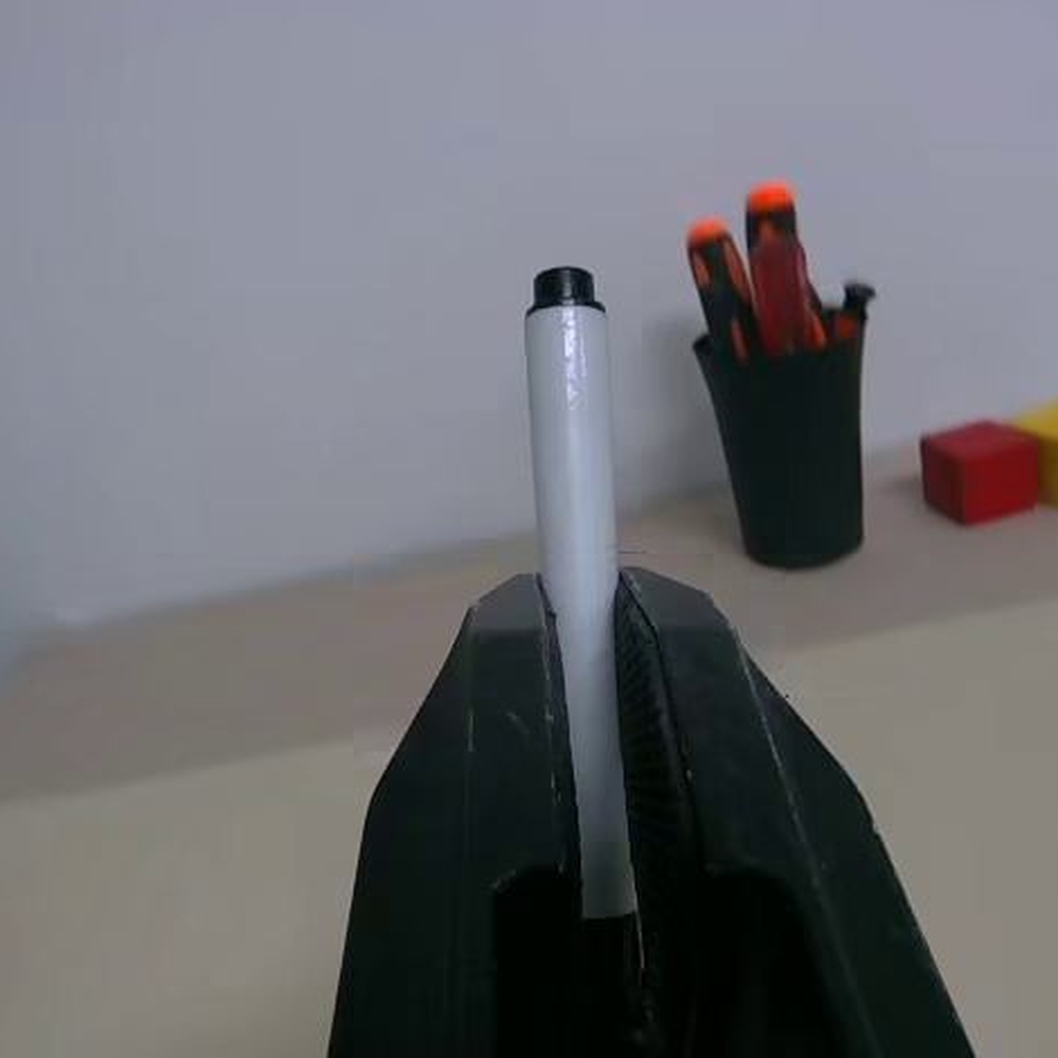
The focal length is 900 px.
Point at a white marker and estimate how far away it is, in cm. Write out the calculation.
Position in the image: (570, 404)
Edge pixels: (561, 268), (599, 918)
Apparent size = √((599 - 561)² + (918 - 268)²) = 651 px
True size ≈ 6.9 cm
Depth = focal length · true size / apparent size = 900 · 6.9 / 651 = 9.5 cm
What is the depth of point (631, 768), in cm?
7.9
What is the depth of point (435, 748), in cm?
6.9
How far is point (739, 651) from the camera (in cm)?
7.5
